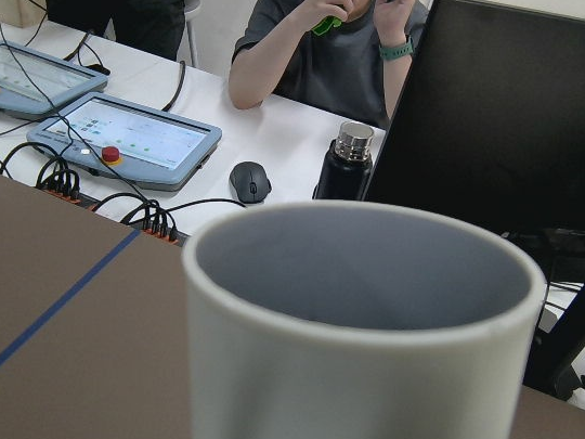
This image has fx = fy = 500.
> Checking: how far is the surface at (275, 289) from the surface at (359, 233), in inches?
1.3 in
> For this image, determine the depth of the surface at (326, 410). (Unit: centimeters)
9.9 cm
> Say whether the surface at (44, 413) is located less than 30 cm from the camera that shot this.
No
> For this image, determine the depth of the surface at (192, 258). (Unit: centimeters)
12.2 cm
